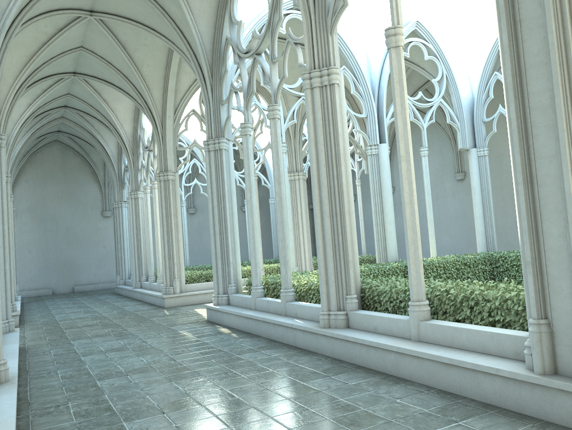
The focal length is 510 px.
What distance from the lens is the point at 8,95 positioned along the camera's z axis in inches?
530

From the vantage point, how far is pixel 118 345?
29.9 ft

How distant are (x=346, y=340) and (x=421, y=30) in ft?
36.9

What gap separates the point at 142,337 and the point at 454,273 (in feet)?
26.2

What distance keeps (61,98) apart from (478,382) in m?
18.3

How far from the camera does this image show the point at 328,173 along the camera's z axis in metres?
7.27

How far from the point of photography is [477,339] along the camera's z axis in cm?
505

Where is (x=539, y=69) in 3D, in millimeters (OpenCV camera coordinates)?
(2082, -1193, 4135)

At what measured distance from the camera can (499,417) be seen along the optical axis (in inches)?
167

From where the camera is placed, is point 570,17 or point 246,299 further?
point 246,299

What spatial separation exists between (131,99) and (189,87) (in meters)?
2.09

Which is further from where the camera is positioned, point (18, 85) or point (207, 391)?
point (18, 85)

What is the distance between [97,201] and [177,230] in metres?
13.0

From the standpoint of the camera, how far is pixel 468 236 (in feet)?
69.9

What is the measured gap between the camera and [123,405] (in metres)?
5.41

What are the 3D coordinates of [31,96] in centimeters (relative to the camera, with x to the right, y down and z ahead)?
(-861, -402, 1715)

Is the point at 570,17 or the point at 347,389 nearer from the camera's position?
the point at 570,17

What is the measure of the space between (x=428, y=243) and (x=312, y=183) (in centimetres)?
1736

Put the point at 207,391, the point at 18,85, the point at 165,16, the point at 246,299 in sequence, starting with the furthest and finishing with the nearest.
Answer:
the point at 18,85 → the point at 165,16 → the point at 246,299 → the point at 207,391

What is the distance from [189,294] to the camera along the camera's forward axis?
1528cm

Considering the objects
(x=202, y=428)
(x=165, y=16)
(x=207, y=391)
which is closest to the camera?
(x=202, y=428)

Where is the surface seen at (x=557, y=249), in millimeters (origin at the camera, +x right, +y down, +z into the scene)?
(2186, 275, 4062)

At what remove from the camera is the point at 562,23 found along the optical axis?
393 cm
